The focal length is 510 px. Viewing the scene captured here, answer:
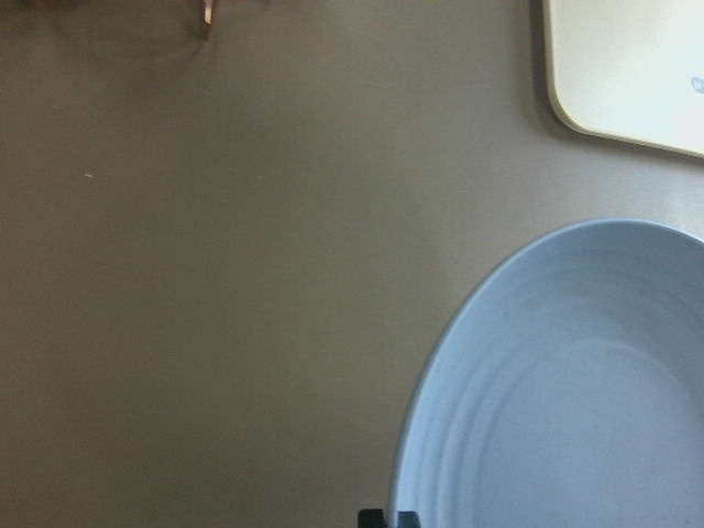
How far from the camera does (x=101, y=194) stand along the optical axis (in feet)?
0.896

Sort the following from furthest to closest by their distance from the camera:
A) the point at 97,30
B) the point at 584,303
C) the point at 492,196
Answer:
the point at 492,196 → the point at 97,30 → the point at 584,303

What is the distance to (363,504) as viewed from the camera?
0.305 meters

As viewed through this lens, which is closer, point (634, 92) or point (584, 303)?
point (584, 303)

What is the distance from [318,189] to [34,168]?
0.506ft

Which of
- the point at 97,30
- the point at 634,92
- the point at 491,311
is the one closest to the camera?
the point at 491,311

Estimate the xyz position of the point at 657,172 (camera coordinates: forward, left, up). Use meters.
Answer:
(0.453, -0.270, 0.084)

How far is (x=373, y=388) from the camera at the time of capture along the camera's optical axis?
0.318 m

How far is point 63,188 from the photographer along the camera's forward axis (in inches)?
10.47

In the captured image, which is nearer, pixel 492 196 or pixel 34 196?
pixel 34 196

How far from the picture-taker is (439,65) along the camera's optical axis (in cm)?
37.4

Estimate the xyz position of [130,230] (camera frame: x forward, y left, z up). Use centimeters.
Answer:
(27.6, 12.0, 2.0)

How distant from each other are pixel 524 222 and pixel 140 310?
272 mm

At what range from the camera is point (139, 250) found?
0.277 m

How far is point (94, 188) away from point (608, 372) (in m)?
0.267

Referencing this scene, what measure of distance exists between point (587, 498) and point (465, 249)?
188 millimetres

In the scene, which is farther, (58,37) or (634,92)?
(634,92)

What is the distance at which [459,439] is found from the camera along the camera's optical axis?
0.624ft

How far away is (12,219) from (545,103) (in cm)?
37.5

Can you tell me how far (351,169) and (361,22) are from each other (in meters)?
0.107

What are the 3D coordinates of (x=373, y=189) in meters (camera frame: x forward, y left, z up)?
(0.338, -0.014, 0.051)

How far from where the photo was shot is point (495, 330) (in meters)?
0.196

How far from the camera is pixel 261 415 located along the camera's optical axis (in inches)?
11.39
